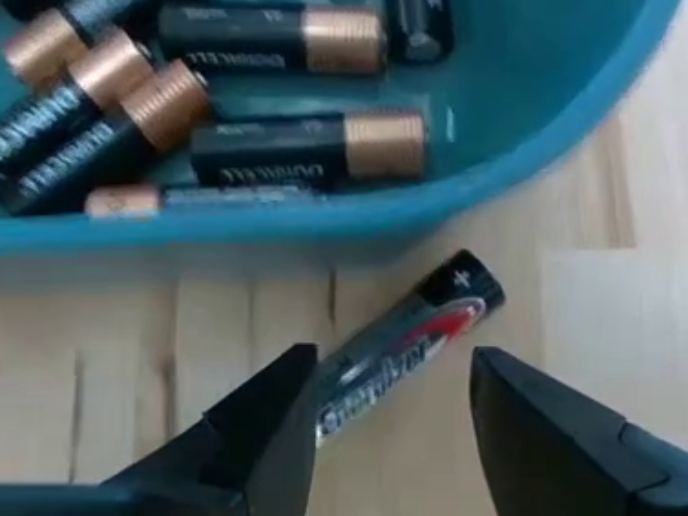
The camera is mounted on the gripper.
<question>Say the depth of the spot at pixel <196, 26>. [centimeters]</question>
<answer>13.0 centimeters</answer>
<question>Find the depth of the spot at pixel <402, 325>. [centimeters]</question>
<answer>11.9 centimeters</answer>
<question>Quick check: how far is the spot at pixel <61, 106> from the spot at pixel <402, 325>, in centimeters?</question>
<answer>8.6 centimeters</answer>
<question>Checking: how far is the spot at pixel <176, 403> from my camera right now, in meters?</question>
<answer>0.126 meters</answer>
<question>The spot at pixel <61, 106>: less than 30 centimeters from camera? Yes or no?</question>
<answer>yes</answer>
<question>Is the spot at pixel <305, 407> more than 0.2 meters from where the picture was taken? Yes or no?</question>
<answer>no</answer>
